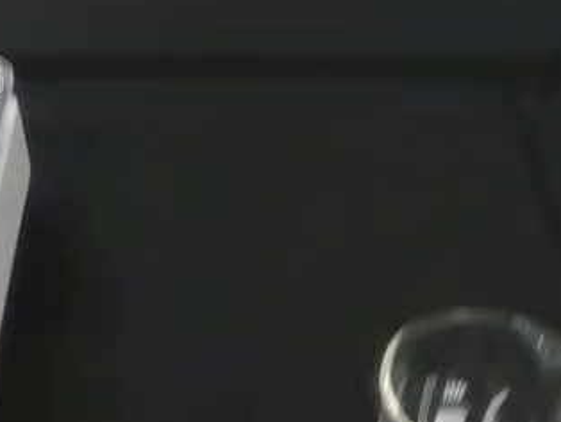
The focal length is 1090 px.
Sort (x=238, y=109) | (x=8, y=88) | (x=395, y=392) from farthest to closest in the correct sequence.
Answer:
1. (x=238, y=109)
2. (x=8, y=88)
3. (x=395, y=392)

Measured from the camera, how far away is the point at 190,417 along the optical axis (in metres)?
0.455

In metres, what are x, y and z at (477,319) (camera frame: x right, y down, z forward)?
(0.072, 0.040, 0.408)

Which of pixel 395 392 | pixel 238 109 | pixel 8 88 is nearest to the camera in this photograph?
pixel 395 392

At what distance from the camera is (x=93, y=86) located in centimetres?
61.8

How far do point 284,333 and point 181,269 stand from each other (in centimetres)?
6.1

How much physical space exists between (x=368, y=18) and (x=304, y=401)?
300mm

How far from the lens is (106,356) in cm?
47.5

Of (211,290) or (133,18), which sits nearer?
(211,290)

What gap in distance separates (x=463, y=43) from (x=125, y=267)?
0.272 m

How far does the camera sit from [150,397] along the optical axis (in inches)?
18.16

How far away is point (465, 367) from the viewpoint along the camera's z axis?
415 millimetres

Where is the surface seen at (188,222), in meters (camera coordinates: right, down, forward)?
(-0.046, 0.006, 0.541)

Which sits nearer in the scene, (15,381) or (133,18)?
(15,381)

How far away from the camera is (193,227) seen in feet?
1.766

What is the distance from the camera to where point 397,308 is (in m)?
0.510

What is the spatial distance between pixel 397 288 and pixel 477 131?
0.436 ft

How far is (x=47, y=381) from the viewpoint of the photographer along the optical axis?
0.463 meters

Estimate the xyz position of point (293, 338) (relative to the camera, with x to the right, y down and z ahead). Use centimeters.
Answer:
(0.6, 5.8, 49.1)

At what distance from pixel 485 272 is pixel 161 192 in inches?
6.46

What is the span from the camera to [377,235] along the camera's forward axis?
0.545 m

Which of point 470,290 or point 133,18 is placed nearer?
point 470,290

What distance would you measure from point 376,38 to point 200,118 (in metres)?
0.133
